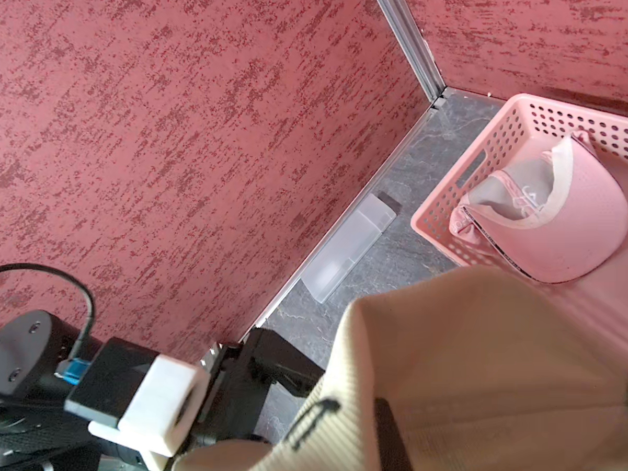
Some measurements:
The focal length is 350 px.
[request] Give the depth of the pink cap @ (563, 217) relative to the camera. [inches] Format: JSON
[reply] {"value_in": 16.8}
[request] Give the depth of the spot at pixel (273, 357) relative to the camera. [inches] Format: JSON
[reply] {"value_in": 9.5}
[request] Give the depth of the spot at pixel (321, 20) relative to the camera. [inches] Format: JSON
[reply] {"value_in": 24.0}
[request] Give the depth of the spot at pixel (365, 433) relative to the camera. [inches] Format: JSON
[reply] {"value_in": 3.0}
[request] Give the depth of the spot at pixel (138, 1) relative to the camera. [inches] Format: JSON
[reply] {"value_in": 19.7}
